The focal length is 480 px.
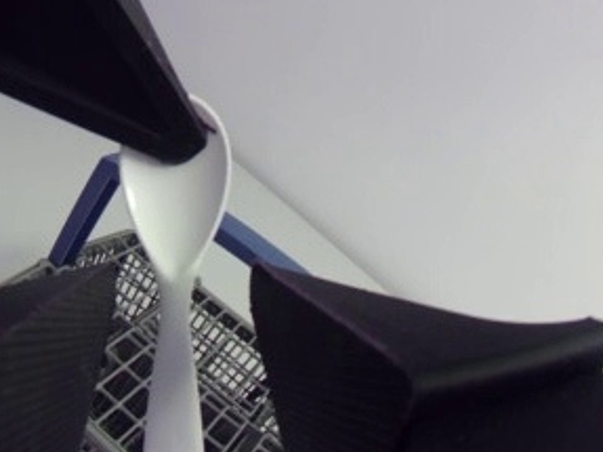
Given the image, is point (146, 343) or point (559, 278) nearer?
point (146, 343)

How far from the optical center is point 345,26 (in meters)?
0.711

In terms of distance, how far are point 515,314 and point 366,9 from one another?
20.68 inches

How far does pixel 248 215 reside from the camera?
70.8cm

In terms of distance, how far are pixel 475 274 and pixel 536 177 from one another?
0.171m

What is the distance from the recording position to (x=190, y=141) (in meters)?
0.113

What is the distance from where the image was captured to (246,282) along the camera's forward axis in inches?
22.69

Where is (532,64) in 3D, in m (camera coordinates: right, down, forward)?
(0.344, -0.210, 0.604)

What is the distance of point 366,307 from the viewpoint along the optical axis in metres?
0.092

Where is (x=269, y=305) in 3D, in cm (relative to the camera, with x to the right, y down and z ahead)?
(-0.8, 2.1, 12.6)

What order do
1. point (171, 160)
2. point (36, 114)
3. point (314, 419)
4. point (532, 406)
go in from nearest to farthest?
point (532, 406) < point (314, 419) < point (171, 160) < point (36, 114)

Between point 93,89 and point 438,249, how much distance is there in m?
0.688

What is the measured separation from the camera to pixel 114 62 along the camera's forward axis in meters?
0.093

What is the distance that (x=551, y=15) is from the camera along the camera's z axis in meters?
0.571

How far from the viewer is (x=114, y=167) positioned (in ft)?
0.759

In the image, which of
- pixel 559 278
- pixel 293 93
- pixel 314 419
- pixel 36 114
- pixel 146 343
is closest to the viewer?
pixel 314 419

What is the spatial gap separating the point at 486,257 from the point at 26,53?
708 millimetres

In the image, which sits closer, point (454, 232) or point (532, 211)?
point (532, 211)

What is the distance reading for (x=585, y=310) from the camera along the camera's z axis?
0.639m

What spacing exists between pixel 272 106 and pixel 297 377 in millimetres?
738

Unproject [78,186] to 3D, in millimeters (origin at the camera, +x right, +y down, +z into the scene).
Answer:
(-269, -44, 535)

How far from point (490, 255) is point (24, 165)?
0.661 metres
